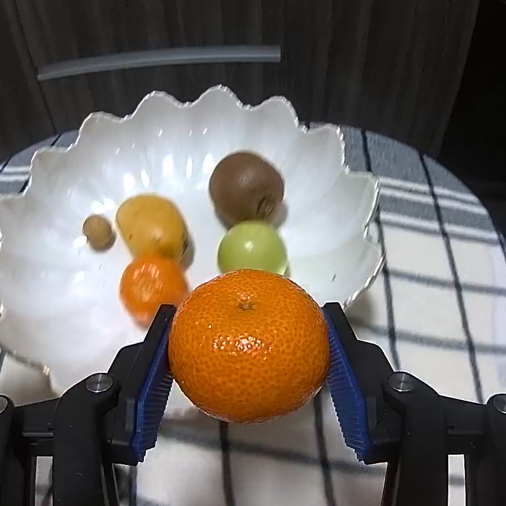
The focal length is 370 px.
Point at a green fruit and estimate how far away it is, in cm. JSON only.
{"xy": [251, 246], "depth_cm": 23.4}
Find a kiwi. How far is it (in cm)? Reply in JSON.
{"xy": [244, 181], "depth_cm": 26.9}
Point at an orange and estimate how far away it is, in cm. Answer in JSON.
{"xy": [248, 351], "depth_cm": 8.6}
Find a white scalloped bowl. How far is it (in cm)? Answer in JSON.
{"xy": [63, 321], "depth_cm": 23.5}
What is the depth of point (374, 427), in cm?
6.1
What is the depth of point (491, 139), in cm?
58.9
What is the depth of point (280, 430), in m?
0.197
